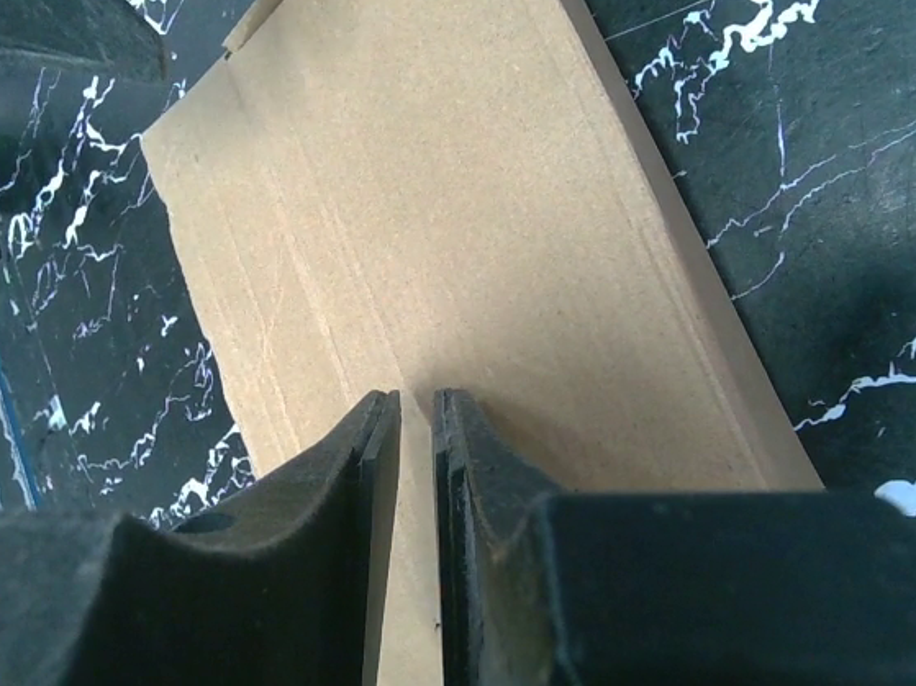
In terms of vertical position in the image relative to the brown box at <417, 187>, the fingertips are further down.
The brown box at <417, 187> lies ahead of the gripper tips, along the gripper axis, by 4.3 centimetres.
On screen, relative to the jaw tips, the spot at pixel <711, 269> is higher.
